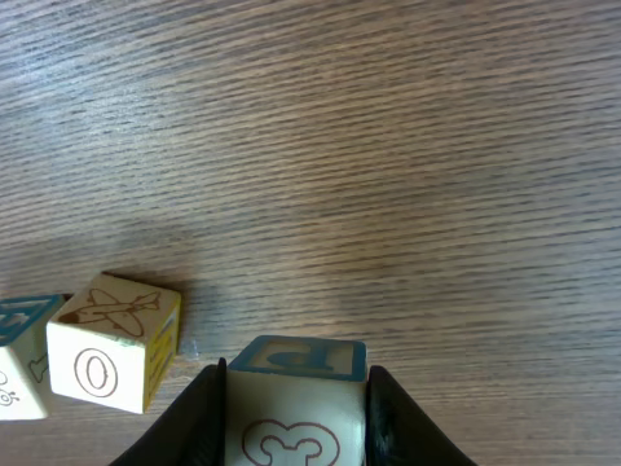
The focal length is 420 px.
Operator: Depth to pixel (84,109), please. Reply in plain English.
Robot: The camera is 12.2 centimetres from pixel (84,109).
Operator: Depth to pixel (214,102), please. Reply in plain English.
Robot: The camera is 11.9 centimetres from pixel (214,102).
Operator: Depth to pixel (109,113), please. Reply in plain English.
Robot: The camera is 12.2 centimetres from pixel (109,113).
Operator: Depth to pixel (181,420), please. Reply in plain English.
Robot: The camera is 6.6 centimetres from pixel (181,420).
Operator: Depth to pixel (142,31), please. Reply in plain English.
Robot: The camera is 11.2 centimetres from pixel (142,31).
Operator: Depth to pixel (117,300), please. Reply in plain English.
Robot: The camera is 13.4 centimetres from pixel (117,300).
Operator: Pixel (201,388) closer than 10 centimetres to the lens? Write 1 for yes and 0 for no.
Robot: 1
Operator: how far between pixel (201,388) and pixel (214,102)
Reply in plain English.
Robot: approx 7.8 centimetres
